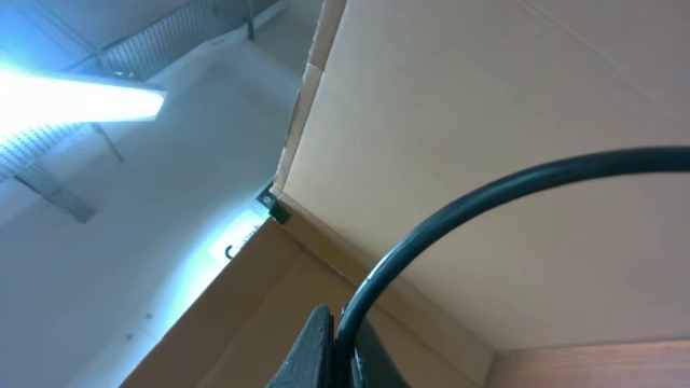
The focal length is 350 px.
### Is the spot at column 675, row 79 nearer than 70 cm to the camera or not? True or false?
true

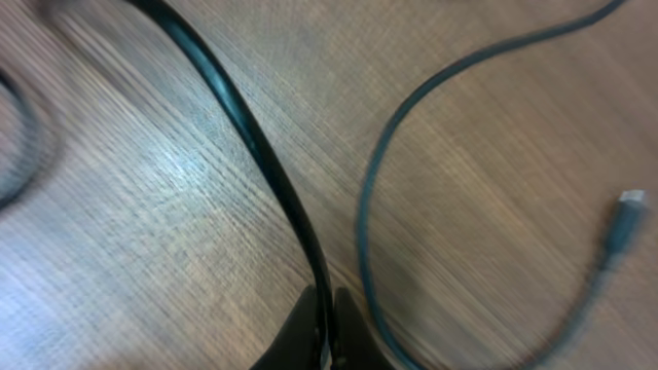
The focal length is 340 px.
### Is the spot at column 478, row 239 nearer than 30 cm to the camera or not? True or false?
true

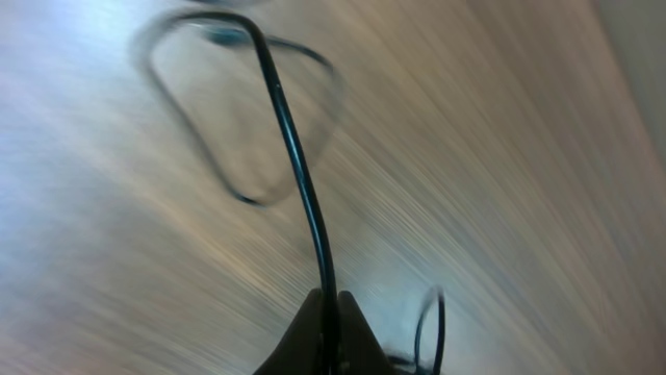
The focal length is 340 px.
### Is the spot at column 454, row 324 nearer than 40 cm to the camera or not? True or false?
true

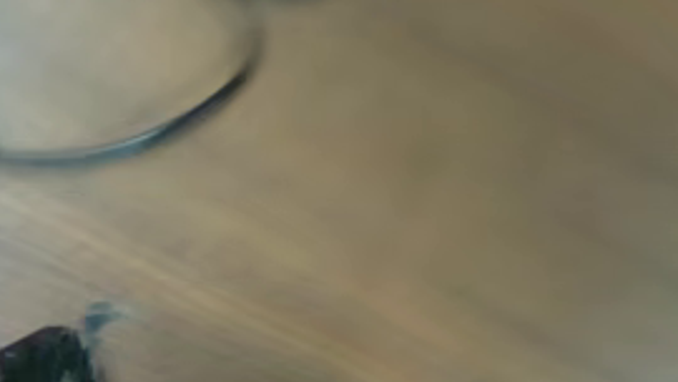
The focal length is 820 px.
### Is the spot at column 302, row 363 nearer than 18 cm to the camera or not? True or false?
false

